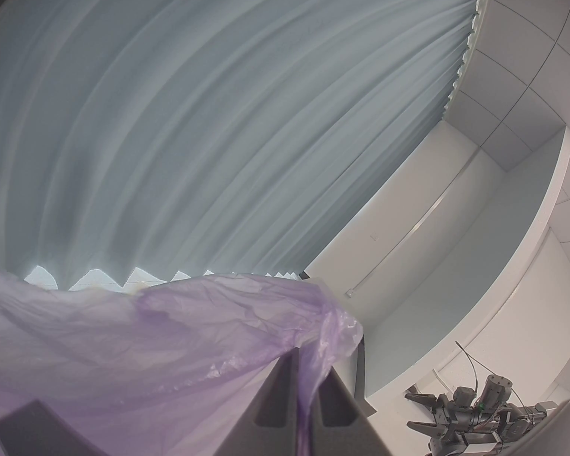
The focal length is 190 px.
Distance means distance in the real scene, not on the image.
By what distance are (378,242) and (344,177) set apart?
112.0 centimetres

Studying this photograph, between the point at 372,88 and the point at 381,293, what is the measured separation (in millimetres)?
1871

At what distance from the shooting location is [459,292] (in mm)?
952

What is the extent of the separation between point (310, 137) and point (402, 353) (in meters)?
1.368

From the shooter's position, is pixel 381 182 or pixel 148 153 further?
pixel 381 182

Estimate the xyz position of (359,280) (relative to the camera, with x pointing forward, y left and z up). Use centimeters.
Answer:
(197.5, -82.3, -57.4)

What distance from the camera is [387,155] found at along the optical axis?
4.744ft

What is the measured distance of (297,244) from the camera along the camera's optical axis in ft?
4.802

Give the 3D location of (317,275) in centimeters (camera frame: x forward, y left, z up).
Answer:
(214.7, -36.8, -54.1)

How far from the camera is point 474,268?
3.225 feet

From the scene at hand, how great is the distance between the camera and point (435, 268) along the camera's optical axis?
5.400ft

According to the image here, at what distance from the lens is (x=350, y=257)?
2061 millimetres

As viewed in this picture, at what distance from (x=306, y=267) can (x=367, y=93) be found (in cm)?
180.8

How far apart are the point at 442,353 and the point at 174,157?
1484mm

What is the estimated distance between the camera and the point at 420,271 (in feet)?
5.620

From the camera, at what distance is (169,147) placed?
47.2 cm

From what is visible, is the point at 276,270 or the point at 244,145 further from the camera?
the point at 276,270

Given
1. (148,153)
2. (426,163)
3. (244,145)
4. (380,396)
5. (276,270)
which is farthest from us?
(426,163)

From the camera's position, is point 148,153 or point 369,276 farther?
point 369,276

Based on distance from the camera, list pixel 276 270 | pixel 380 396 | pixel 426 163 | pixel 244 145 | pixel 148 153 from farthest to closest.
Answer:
pixel 426 163 → pixel 276 270 → pixel 380 396 → pixel 244 145 → pixel 148 153

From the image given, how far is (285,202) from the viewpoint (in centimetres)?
101.8

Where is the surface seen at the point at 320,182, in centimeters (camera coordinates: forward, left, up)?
(110.1, -20.2, 26.6)

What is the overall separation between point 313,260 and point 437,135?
216.9 cm
